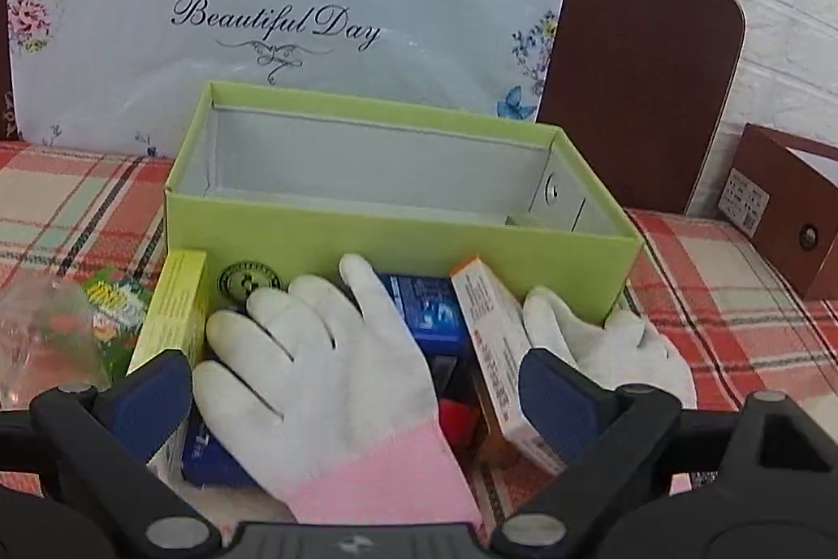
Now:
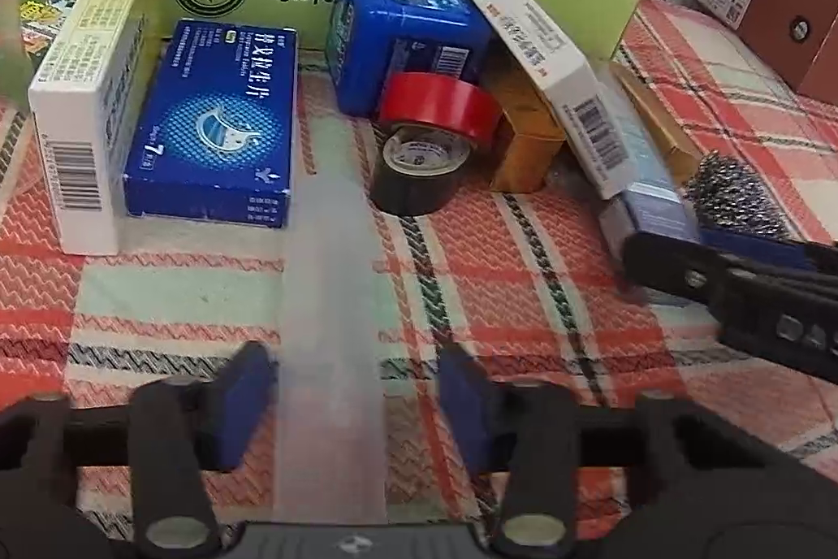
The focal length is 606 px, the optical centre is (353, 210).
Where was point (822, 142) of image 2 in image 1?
[823, 351]
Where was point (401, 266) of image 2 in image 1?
hidden
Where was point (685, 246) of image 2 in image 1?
hidden
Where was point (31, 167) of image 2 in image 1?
hidden
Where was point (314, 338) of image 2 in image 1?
out of view
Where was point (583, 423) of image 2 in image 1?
on the gripper
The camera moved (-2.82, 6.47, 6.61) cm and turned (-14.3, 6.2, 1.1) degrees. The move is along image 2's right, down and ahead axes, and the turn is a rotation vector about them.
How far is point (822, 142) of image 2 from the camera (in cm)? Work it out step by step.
Same point in image 1: (823, 351)
Lens distortion: too large to triangulate
Depth by eye ~ 39.2 cm
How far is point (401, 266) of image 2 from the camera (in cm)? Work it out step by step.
Same point in image 1: hidden, so can't triangulate
Depth by eye ~ 20.5 cm
